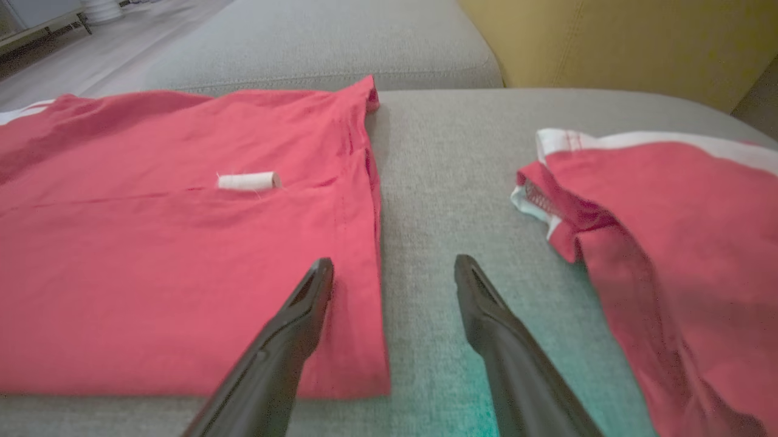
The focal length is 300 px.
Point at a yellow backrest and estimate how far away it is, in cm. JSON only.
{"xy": [608, 42], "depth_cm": 32.5}
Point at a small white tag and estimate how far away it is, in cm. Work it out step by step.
Location: (249, 179)
Opposite edges: (217, 184), (279, 180)
Apparent span = sqrt((279 - 217)^2 + (184 - 180)^2) = 62 px
Actual span ≈ 3.1 cm
Distance from the camera = focal length * actual span / apparent span = 300 * 3.1 / 62 = 15.0 cm
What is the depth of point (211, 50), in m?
0.425
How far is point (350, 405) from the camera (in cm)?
9.4
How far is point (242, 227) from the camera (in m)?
0.137
